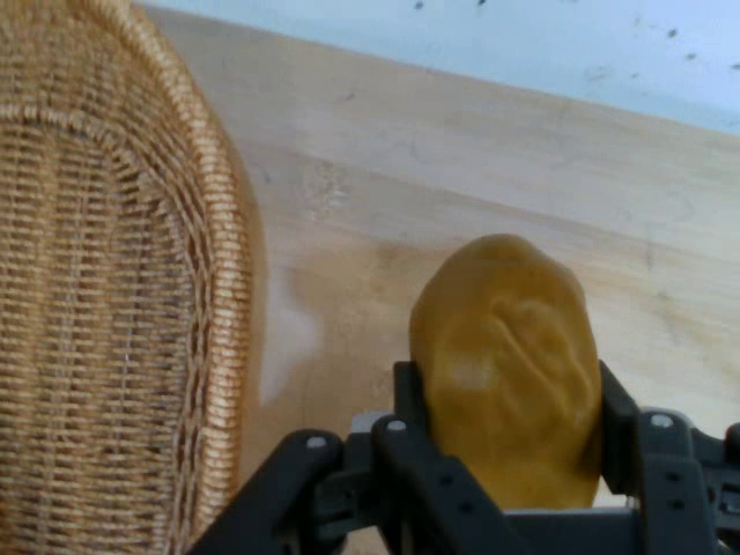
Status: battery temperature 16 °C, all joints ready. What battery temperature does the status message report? The battery temperature is reported as 16 °C.
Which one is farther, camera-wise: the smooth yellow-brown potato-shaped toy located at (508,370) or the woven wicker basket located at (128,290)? woven wicker basket
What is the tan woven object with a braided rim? A wicker basket
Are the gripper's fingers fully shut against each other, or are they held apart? The gripper is partly open, with its fingers held apart around an object.
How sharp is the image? Slightly soft and a bit grainy
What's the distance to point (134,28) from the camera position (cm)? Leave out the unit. 21.3
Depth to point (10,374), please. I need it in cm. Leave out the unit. 28.8
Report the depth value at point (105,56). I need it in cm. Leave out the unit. 27.0
